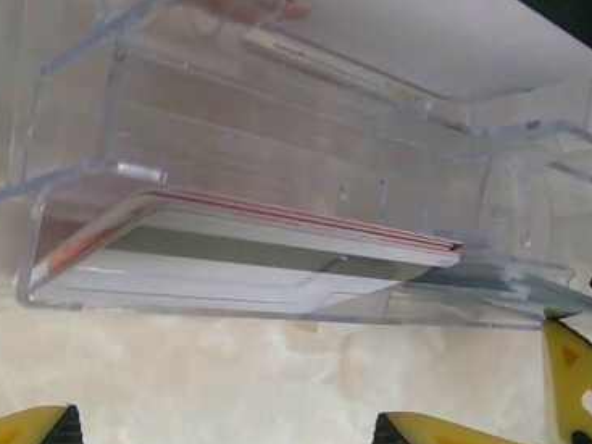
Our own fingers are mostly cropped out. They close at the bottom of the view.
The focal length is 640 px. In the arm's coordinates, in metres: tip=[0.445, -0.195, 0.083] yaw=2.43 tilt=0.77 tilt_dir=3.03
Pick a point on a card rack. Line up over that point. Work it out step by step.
Card rack: at (178, 97)
Going straight down, the gripper lands at: (47, 346)
Offset right in the picture ≈ 0.034 m
Offset up in the picture ≈ 0.058 m
Picture right, in the arm's axes = (cos(yaw), sin(yaw)) = (cos(2.43), sin(2.43)) = (-0.757, 0.653)
Picture up, in the arm's axes = (-sin(yaw), cos(yaw)) = (-0.653, -0.757)
Move = offset right * picture right + offset up * picture up = 0.034 * (-0.757, 0.653) + 0.058 * (-0.653, -0.757) = (-0.064, -0.022) m
Goal = tip + move = (0.445, -0.195) + (-0.064, -0.022) = (0.381, -0.217) m
Distance to move = sqrt((-0.064)^2 + (-0.022)^2) = 0.068 m
Lined up already (within 0.02 m)? 0.068 >= 0.02, so no
